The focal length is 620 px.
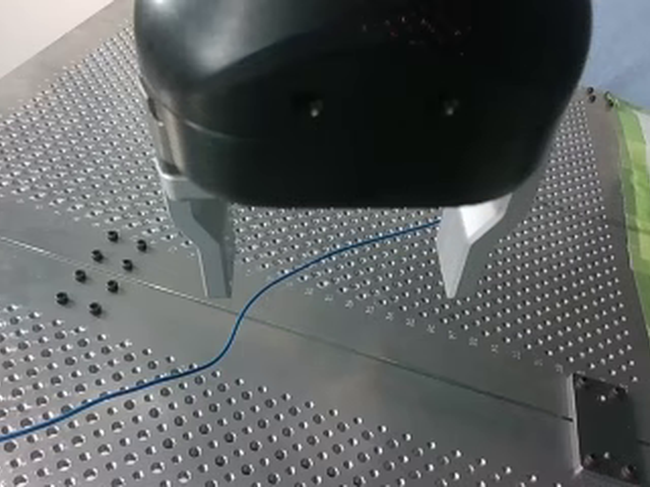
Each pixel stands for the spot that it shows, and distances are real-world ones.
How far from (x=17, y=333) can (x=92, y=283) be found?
0.08 m

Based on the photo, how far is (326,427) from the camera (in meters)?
0.48

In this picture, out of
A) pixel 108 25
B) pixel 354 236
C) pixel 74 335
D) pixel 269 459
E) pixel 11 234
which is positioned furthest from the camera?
pixel 108 25

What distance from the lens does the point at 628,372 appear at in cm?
59.0

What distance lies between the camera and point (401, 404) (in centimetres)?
50.9

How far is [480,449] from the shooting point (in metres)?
0.49

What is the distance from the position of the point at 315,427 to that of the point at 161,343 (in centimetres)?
14.5

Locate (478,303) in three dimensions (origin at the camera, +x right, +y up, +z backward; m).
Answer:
(0.152, -0.060, -0.620)

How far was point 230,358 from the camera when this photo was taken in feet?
1.67

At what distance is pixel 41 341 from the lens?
487 mm

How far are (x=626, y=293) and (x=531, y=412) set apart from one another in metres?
0.23

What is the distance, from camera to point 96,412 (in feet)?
1.46

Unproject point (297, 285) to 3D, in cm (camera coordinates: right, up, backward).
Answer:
(-2.6, -4.0, -59.0)

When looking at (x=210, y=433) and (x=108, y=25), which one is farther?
(x=108, y=25)

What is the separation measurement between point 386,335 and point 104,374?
24.7 cm

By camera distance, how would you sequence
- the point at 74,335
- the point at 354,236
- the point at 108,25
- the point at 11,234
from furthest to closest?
the point at 108,25 → the point at 354,236 → the point at 11,234 → the point at 74,335

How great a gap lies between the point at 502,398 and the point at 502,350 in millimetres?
56

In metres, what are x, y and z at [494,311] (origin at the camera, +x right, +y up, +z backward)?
(0.166, -0.067, -0.617)

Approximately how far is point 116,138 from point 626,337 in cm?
58.6

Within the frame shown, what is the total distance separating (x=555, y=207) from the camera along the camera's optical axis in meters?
0.78

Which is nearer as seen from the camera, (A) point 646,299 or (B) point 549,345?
(B) point 549,345

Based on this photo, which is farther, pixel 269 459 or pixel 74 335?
pixel 74 335

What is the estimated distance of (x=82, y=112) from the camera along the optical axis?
737 millimetres
